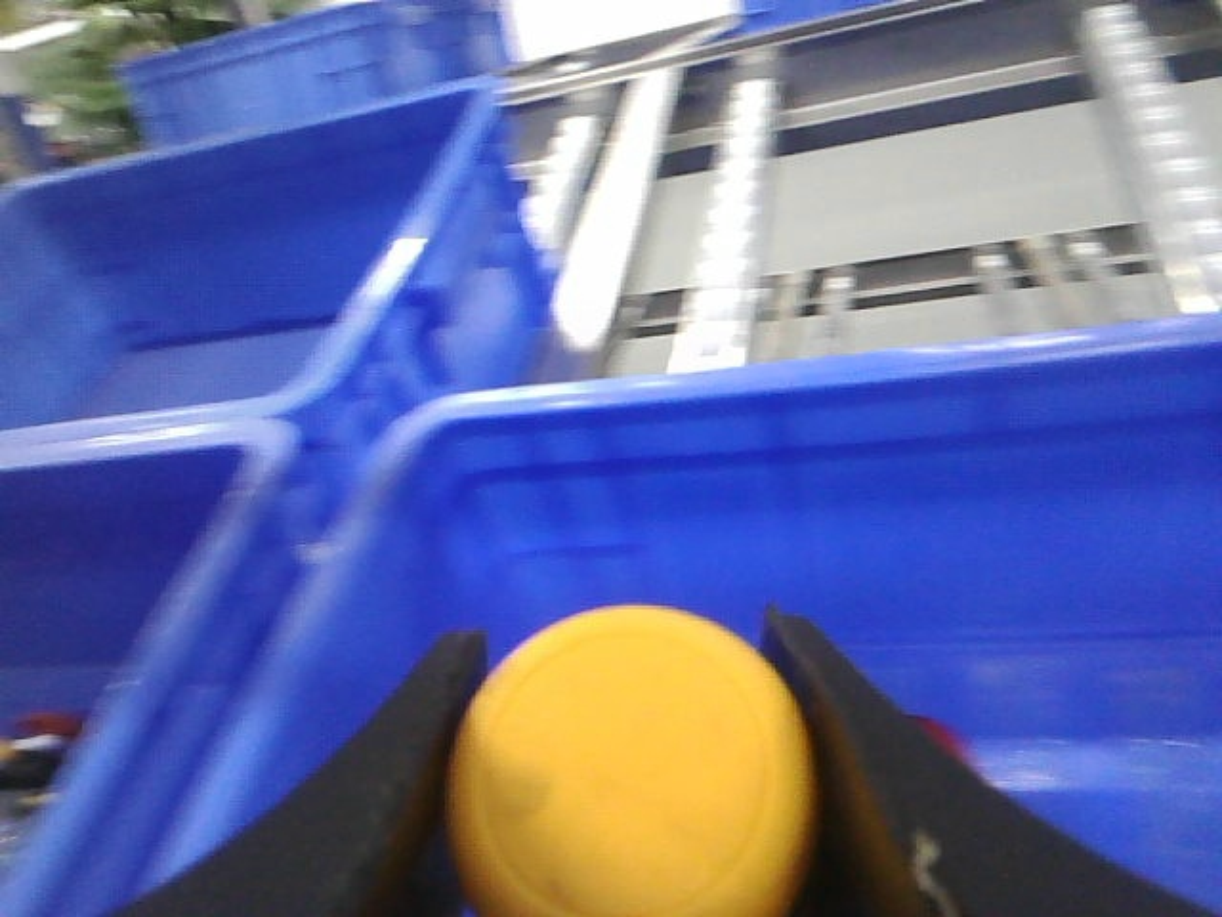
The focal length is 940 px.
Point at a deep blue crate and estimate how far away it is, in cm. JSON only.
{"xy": [149, 564], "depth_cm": 46.4}
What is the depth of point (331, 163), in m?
0.68
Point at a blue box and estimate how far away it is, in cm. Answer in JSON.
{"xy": [329, 276], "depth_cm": 74.8}
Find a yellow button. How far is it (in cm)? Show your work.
Position in the image: (634, 765)
Opposite edges: (453, 761), (812, 761)
Span in the image = 812 − 453 = 359 px
Real span ≈ 3.5 cm
Depth = focal length × real span ÷ span in the image = 940 × 3.5 ÷ 359 = 9.2 cm
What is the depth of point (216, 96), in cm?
147.5
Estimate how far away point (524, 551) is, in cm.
40.8
